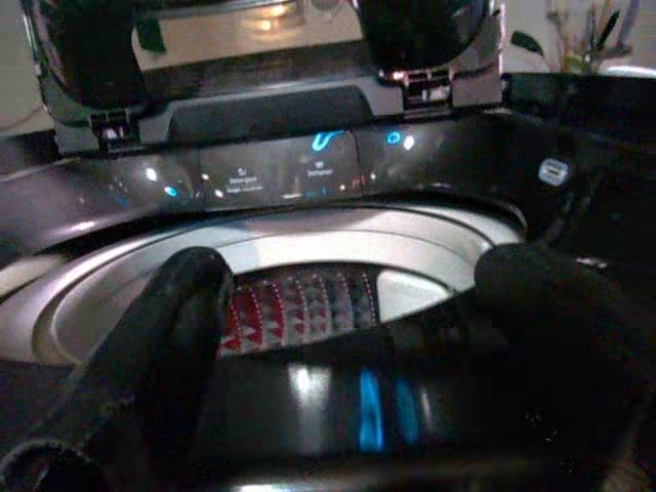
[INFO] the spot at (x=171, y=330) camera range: 7 centimetres
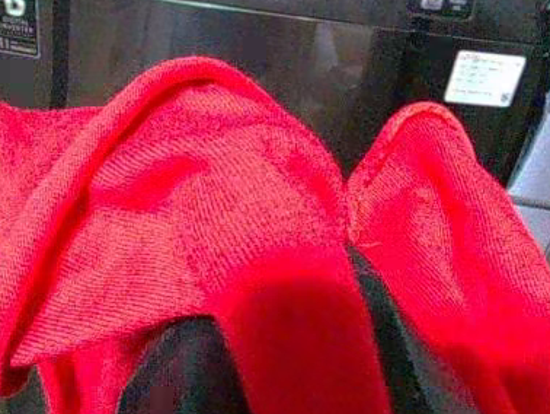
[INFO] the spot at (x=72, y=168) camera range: 9 centimetres
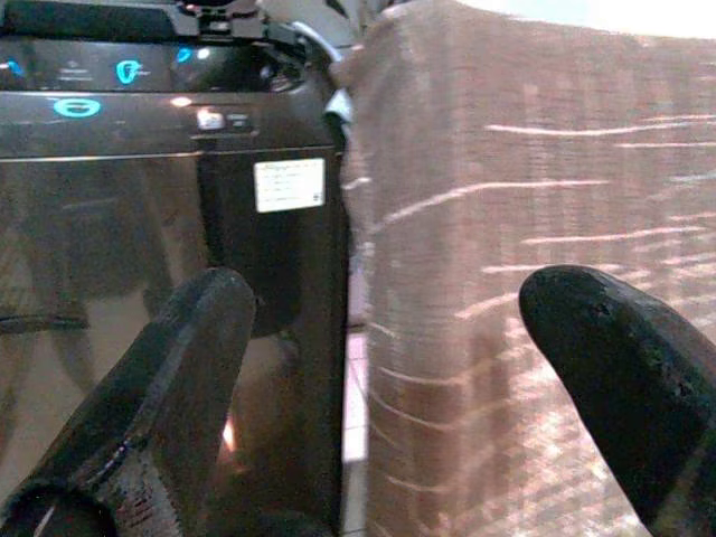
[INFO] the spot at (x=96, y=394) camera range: 6 centimetres
